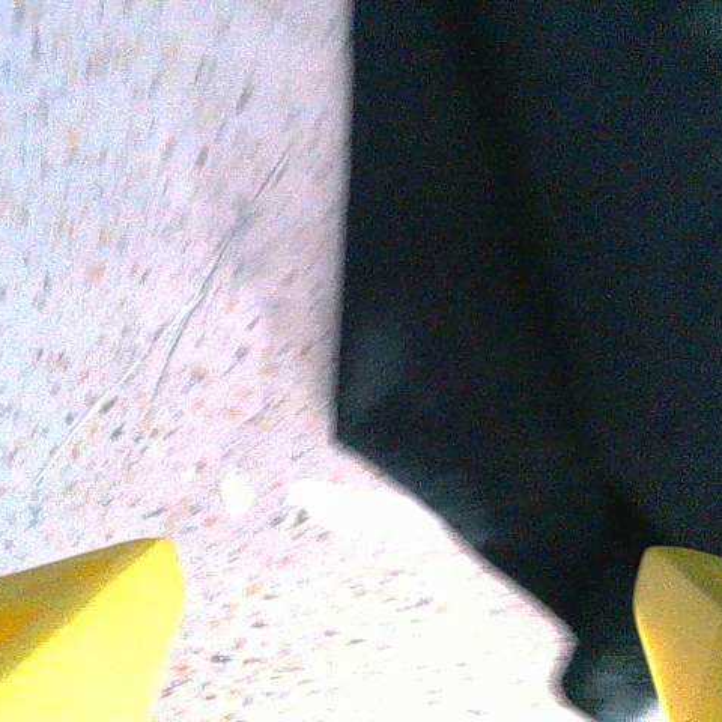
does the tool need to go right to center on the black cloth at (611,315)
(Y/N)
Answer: Y
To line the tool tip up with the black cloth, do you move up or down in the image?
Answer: up
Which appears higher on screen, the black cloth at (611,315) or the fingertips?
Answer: the black cloth at (611,315)
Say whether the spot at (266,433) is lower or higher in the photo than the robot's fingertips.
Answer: higher
